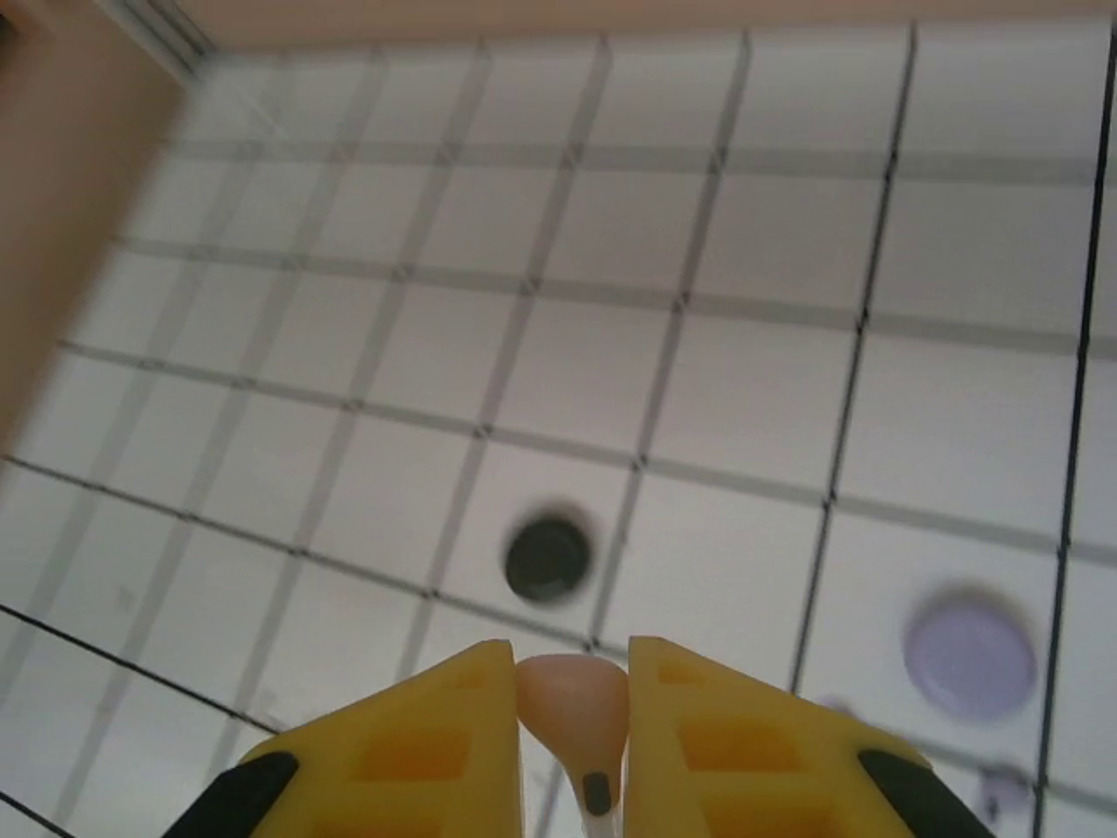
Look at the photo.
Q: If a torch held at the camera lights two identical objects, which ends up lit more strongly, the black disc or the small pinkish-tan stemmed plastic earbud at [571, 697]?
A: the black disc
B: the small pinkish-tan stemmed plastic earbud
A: B
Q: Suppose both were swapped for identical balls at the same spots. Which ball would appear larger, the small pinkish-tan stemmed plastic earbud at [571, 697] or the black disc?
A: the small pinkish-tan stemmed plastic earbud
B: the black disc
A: A
